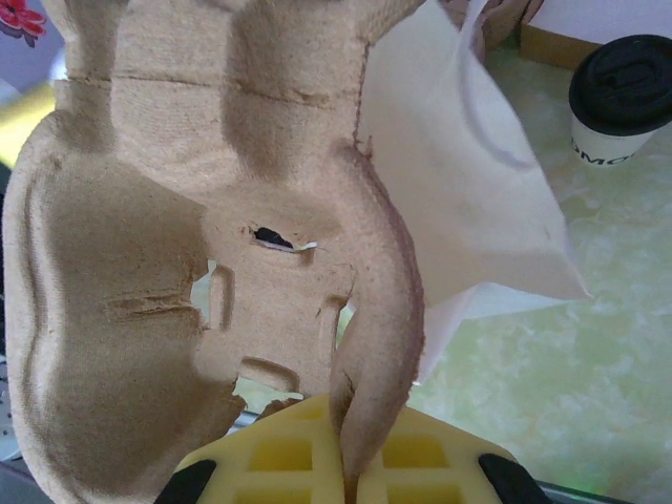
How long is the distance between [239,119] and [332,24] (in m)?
0.022

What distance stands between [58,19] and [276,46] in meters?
0.051

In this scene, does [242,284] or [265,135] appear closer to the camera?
[265,135]

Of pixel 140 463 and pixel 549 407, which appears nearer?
pixel 140 463

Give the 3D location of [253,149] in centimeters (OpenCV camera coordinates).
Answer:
(-1.4, -1.7, 6.9)

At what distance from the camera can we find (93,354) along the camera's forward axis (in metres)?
0.105

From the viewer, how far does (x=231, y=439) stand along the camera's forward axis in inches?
2.77

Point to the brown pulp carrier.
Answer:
(190, 242)

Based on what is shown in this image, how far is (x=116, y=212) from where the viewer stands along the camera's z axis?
10.3 cm

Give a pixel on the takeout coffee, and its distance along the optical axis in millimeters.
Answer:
[625, 97], 330 millimeters

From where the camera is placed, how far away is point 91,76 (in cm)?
8.8

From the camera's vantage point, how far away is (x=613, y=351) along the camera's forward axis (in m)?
0.401

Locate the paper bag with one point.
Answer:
[462, 179]

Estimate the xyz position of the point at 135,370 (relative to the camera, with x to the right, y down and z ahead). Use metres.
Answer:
(-0.057, 0.033, 0.114)

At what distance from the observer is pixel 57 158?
89mm

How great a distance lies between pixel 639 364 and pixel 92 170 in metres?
0.475

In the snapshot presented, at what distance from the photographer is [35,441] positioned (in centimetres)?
10.1

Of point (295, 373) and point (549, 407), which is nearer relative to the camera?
point (295, 373)

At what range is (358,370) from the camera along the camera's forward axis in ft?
0.215

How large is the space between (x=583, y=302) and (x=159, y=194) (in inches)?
17.25
